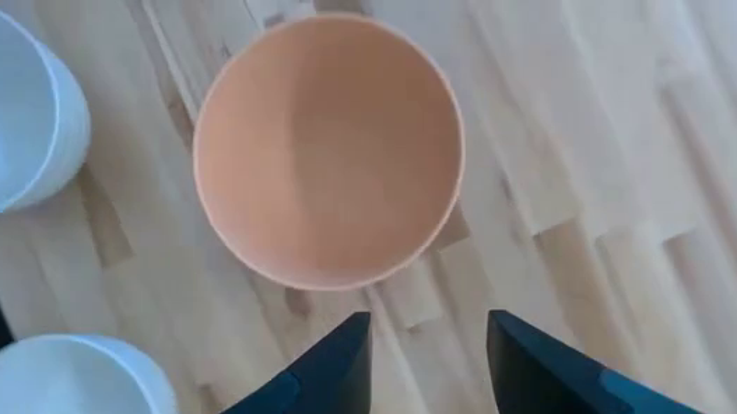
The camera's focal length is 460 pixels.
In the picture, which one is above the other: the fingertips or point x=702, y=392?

the fingertips

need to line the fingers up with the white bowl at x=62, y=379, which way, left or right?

left

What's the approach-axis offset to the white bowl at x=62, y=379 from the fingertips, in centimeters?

21.2 cm

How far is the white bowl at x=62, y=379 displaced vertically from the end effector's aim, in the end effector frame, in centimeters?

17.2 cm down

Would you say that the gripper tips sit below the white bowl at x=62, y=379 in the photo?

no

